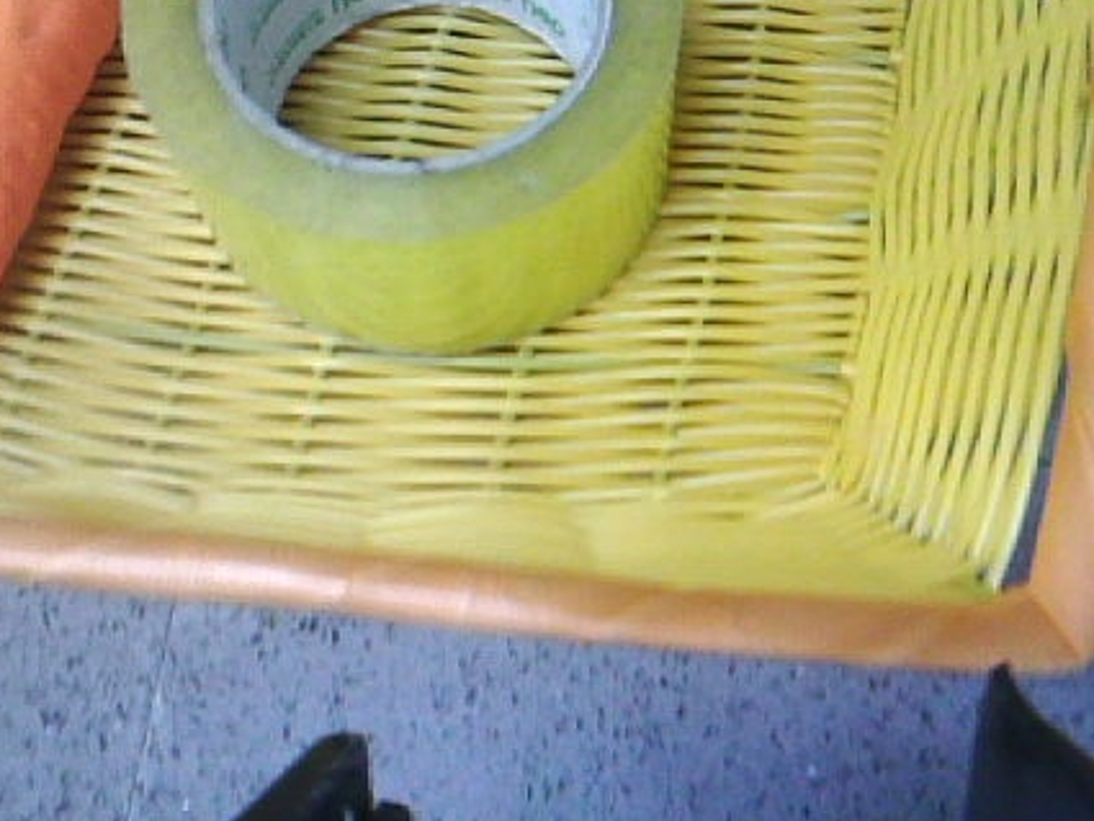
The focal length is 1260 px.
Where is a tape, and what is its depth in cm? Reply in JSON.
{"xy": [464, 250], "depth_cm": 24.6}
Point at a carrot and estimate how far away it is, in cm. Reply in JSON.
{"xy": [24, 27], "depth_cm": 27.3}
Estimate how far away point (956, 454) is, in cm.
24.4
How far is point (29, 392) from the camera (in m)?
0.270
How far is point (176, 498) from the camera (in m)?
0.260
